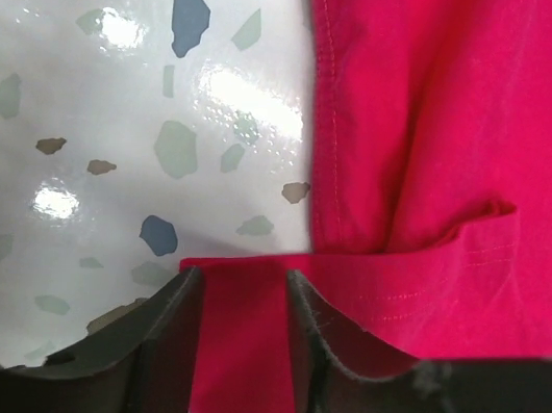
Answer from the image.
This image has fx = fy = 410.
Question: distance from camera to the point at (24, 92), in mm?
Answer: Its depth is about 123 mm.

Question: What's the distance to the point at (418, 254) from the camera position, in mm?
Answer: It's roughly 151 mm from the lens.

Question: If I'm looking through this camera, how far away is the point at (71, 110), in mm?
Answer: 128 mm from the camera.

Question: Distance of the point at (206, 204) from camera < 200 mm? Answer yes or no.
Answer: Yes.

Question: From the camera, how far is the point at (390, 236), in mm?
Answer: I'd say 157 mm.

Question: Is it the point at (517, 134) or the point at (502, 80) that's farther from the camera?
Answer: I'd go with the point at (517, 134).

